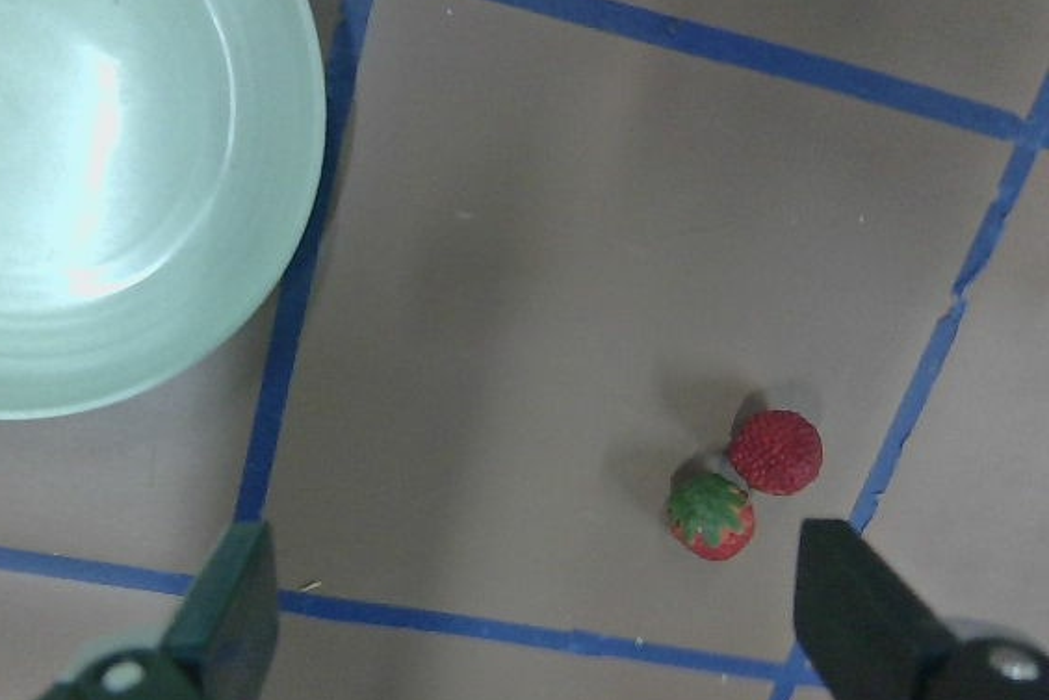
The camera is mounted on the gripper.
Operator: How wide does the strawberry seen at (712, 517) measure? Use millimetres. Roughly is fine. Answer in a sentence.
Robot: I'd put it at 30 mm.
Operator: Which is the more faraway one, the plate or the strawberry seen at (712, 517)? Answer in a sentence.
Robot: My answer is the strawberry.
